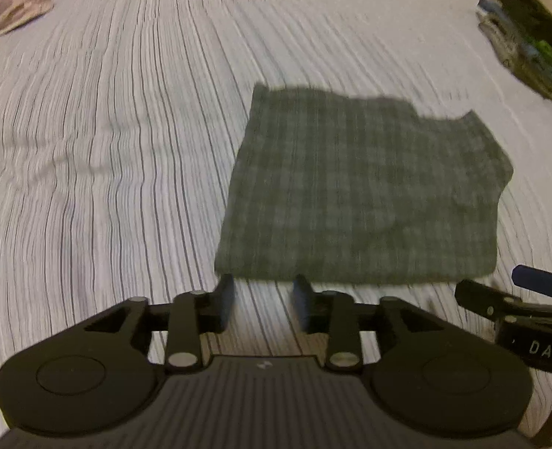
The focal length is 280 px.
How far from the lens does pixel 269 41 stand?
0.905 feet

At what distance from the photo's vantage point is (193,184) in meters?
0.21

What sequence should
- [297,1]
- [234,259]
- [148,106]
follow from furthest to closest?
[297,1] > [148,106] > [234,259]

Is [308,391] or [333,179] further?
[333,179]

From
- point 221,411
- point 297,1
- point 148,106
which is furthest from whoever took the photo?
point 297,1

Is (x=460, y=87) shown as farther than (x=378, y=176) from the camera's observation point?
Yes

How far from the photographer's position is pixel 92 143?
22.8cm

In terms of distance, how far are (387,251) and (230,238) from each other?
4.44 inches

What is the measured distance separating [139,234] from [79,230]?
0.07m

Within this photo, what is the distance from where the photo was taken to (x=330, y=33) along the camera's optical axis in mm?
286

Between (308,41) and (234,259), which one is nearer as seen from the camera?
(234,259)

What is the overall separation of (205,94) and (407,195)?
21.5 cm

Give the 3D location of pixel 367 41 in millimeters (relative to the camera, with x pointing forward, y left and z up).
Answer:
(284, -124, 238)

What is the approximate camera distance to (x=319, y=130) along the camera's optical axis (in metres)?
0.22

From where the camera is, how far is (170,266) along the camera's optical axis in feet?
0.62

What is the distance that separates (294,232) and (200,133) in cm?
12.9

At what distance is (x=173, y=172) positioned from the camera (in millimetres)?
219

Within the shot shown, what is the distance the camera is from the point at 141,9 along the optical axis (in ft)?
1.01

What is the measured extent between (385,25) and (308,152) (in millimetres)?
294

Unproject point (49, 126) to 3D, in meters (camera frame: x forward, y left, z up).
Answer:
(0.233, 0.280, 0.118)

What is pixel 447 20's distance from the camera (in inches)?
13.19

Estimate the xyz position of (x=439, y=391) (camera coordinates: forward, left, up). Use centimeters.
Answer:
(4.5, -3.7, -3.8)

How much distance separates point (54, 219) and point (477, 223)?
399 millimetres
